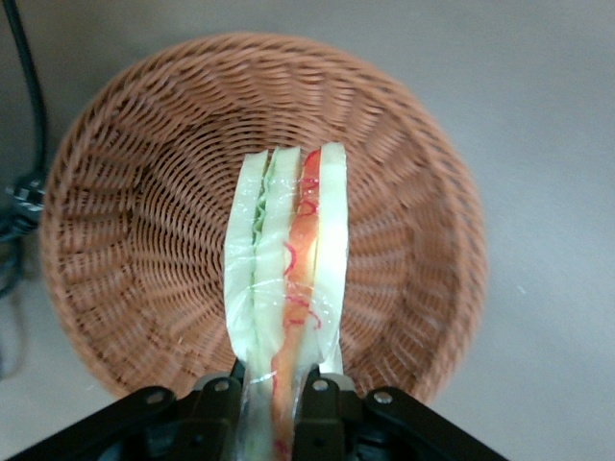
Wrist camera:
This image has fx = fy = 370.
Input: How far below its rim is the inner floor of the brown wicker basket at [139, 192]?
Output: Roughly 2 in.
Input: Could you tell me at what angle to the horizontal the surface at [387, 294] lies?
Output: Roughly 5°.
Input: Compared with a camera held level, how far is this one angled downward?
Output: Roughly 76°.
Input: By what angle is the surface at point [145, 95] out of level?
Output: Roughly 60°.
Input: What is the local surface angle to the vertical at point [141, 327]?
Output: Roughly 33°.
